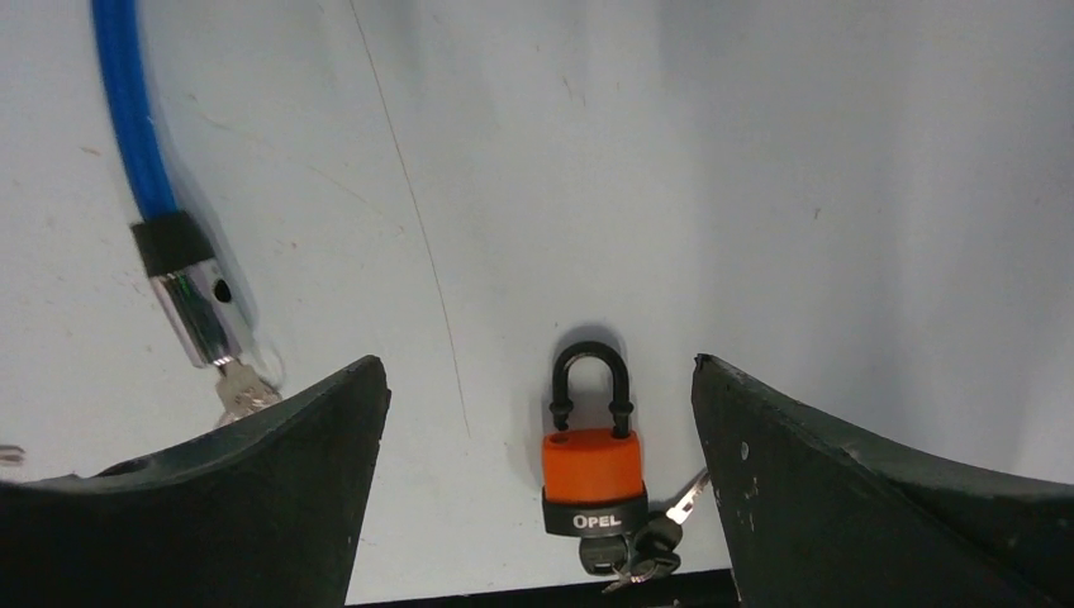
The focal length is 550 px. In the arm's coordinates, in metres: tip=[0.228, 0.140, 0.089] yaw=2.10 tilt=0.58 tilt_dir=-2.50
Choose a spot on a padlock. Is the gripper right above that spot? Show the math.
Padlock: pixel (594, 503)
Going straight down, the gripper lands at: (555, 291)
Gap right in the image ≈ 0.018 m
Gap up in the image ≈ -0.088 m
Image right, in the arm's axes = (cos(yaw), sin(yaw)) = (cos(2.10), sin(2.10)) = (-0.505, 0.863)
Image up, in the arm's axes = (-sin(yaw), cos(yaw)) = (-0.863, -0.505)
Move = gap right · image right + gap up · image up = 0.018 · (-0.505, 0.863) + (-0.088) · (-0.863, -0.505) = (0.067, 0.060) m
New position = tip + move = (0.228, 0.140) + (0.067, 0.060) = (0.295, 0.200) m
Length of the move = √(0.067² + 0.060²) = 0.090 m
Lined up (within 0.02 m)? 0.090 ≥ 0.02, so no
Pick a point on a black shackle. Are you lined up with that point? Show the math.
Black shackle: pixel (587, 348)
Going straight down, the gripper lands at: (555, 291)
Gap right in the image ≈ 0.013 m
Gap up in the image ≈ -0.024 m
Image right, in the arm's axes = (cos(yaw), sin(yaw)) = (cos(2.10), sin(2.10)) = (-0.505, 0.863)
Image up, in the arm's axes = (-sin(yaw), cos(yaw)) = (-0.863, -0.505)
Move = gap right · image right + gap up · image up = 0.013 · (-0.505, 0.863) + (-0.024) · (-0.863, -0.505) = (0.014, 0.023) m
New position = tip + move = (0.228, 0.140) + (0.014, 0.023) = (0.242, 0.163) m
Length of the move = √(0.014² + 0.023²) = 0.027 m
Lined up (within 0.02 m)? 0.027 ≥ 0.02, so no
